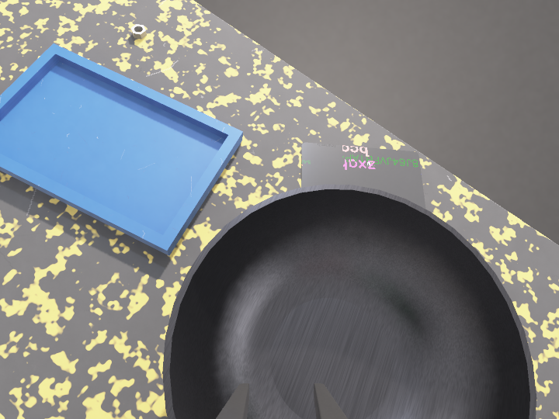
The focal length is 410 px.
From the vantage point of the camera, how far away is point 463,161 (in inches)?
43.71

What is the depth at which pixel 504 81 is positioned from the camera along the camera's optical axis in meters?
1.247

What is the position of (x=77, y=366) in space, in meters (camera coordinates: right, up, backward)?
(-0.108, -0.084, -0.222)

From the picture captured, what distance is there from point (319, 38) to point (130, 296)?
116.5cm

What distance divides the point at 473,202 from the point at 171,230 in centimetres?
20.6

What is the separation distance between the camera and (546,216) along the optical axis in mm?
1067

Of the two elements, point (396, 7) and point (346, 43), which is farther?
point (396, 7)

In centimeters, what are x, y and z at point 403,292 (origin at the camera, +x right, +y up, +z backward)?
(7.3, -4.9, -24.5)

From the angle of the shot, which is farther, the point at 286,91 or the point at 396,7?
the point at 396,7

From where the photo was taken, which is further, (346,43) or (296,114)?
(346,43)

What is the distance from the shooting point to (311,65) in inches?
46.94

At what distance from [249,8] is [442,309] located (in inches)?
48.73

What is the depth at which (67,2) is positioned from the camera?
12.84 inches

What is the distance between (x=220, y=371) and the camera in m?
0.213

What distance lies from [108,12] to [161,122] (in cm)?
11.6

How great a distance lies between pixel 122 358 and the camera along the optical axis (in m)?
0.226

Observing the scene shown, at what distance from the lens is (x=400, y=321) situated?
0.802 ft
